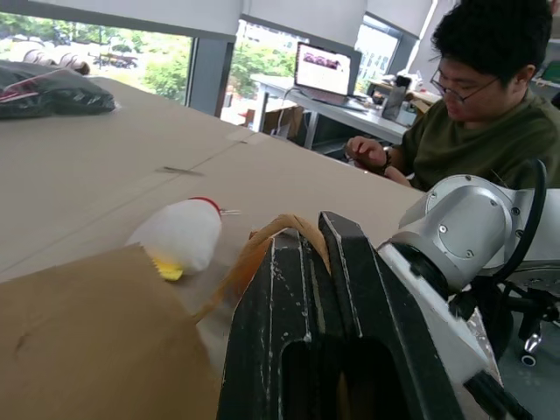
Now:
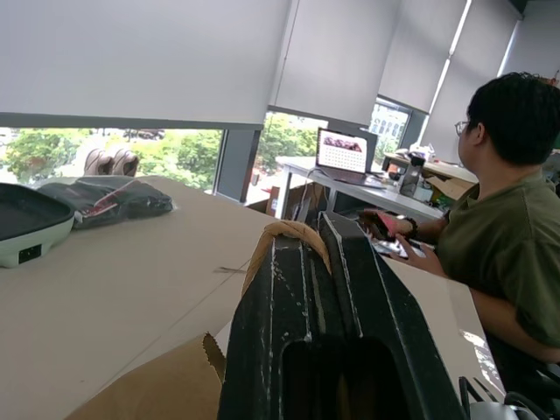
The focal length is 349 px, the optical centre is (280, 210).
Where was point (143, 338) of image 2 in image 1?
[47, 233]
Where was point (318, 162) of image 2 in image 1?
[297, 81]
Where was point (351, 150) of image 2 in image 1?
[333, 70]
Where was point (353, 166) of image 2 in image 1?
[335, 87]
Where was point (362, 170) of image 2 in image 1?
[344, 92]
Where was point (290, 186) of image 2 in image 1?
[266, 109]
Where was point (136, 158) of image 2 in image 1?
[85, 65]
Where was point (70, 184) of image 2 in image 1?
out of view
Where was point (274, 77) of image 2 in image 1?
out of view
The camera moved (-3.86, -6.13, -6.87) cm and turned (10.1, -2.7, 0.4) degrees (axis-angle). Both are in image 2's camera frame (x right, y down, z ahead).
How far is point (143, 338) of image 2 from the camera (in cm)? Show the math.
Match in image 1: (47, 233)
Lens distortion: small
With the camera's turn undone = (47, 233) rotated by (-10.1, 2.7, -0.4) degrees = (64, 296)
Disparity in x = 64 - 143 = -79 px
Pixels from centre = 64 - 280 = -216 px
Depth = (focal length * move right - pixels from centre * move ahead) / disparity = (349 * (-3.86) - (-216) * (-6.87)) / (-79) = (-1347.14 - 1483.92) / (-79) = -2831.06 / (-79) = 35.8 cm
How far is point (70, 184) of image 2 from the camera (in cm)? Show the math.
Match in image 1: out of view, so can't triangulate
Depth: about 57.0 cm
